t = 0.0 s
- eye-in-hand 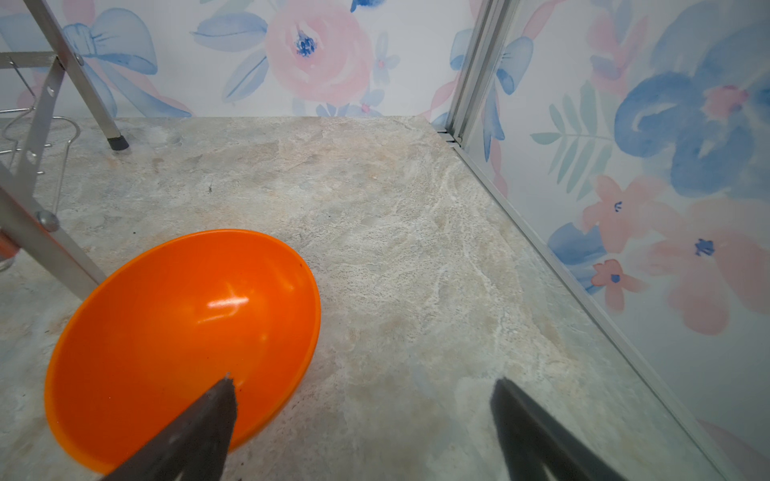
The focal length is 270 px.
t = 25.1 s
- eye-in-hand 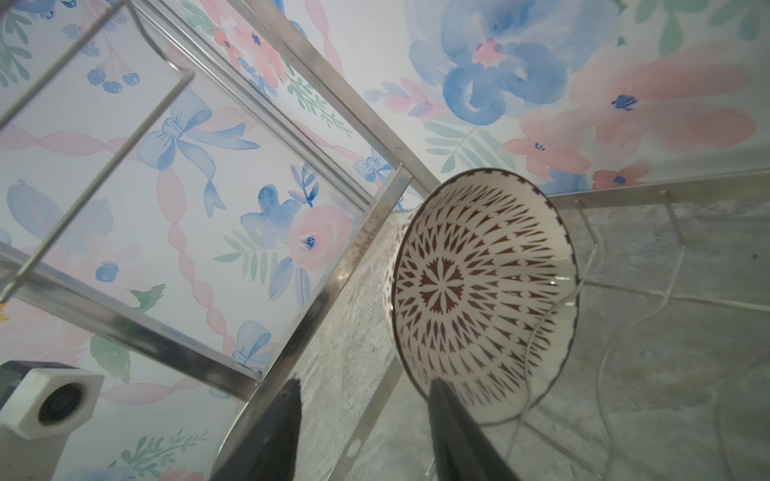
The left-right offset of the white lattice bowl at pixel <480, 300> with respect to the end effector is 2.6 inches right.
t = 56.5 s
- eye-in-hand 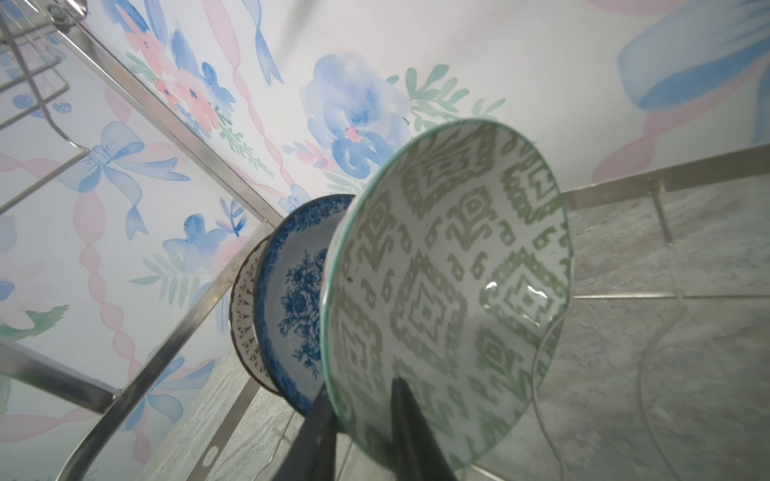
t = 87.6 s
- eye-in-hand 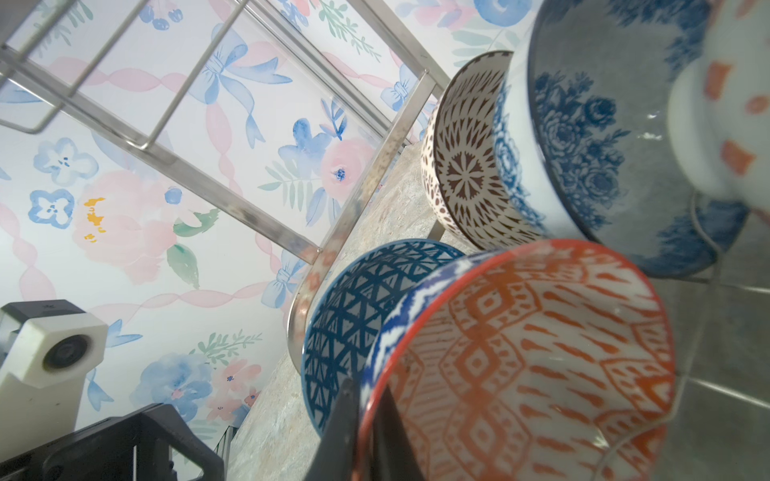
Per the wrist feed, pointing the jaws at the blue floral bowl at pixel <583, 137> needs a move up.
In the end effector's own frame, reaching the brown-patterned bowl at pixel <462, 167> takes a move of 2.7 inches right, 1.8 inches up and 5.4 inches forward.
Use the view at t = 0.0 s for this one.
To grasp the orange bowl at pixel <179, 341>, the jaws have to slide left.
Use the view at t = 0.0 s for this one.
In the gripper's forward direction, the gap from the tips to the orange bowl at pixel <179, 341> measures 1.9 inches.
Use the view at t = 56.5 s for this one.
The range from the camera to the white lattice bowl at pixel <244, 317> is 6.6 inches.
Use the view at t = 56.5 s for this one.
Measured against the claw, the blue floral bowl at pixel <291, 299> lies left.
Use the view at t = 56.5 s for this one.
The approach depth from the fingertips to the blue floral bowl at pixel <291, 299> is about 2.5 inches.
